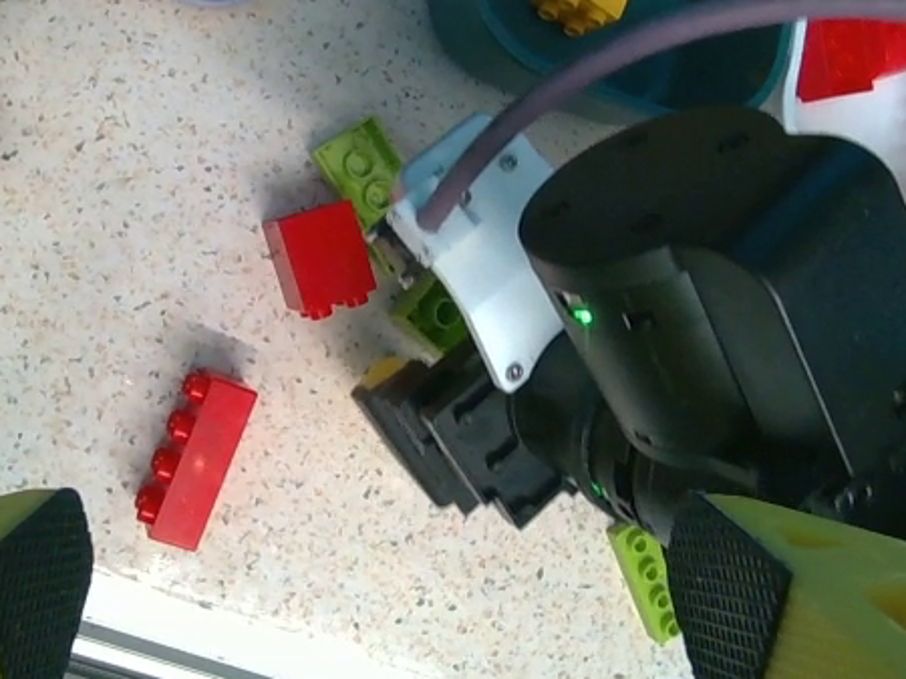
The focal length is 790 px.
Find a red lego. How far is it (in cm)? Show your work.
Location: (204, 428)
Opposite edges: (158, 541), (224, 378)
Size in pixels = √((224 - 158)² + (541 - 378)²) = 176 px
Physical size ≈ 6.4 cm
Distance from the camera = focal length × physical size / size in pixels = 790 × 6.4 / 176 = 28.7 cm
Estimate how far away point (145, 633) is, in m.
0.317
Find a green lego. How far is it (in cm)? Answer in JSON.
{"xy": [639, 553], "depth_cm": 38.0}
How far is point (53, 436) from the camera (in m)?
0.307
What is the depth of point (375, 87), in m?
0.354
